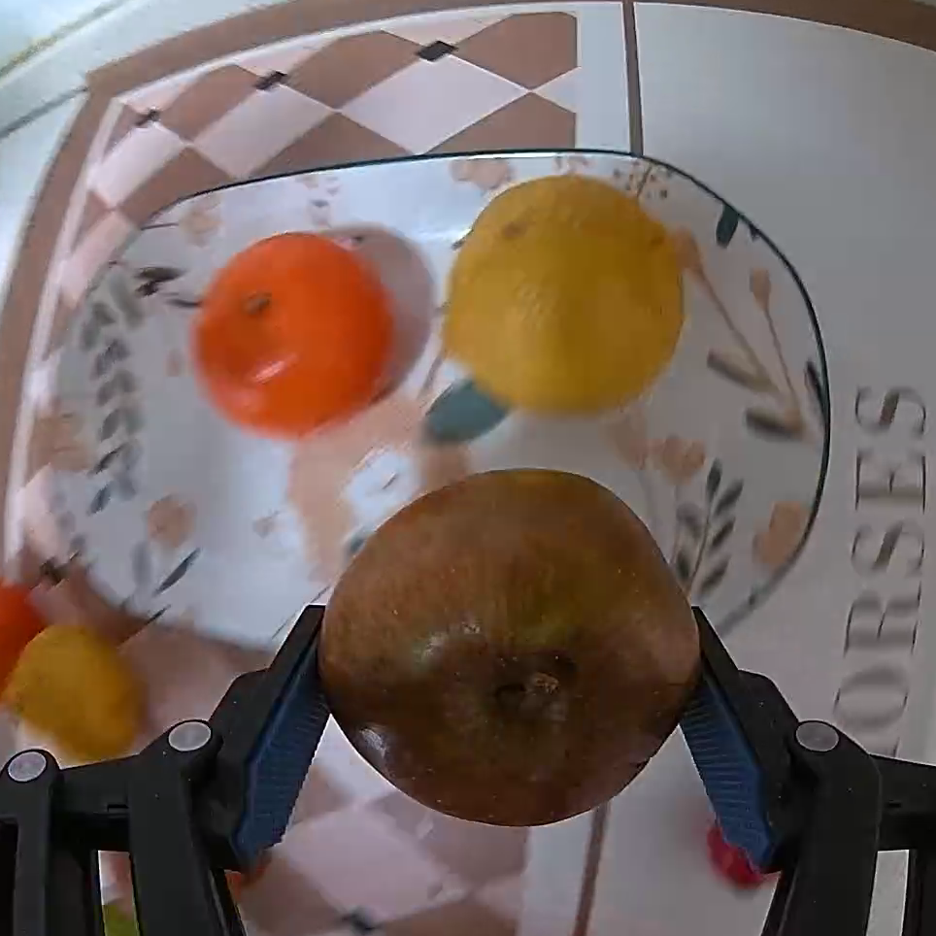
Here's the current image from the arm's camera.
Looking at the picture, what's the actual width of the yellow lemon, in mm? No need to be exact. Number only.
58
depth from camera for the yellow lemon
(in mm) No need to be exact. Number only.
129
Kindly provide the distance between the brown pear-like fruit @ column 511, row 643 and the yellow lemon @ column 564, row 293. (in mm) No need to be exact. Number only.
81
The brown pear-like fruit or the worktop, which one's closer?
brown pear-like fruit
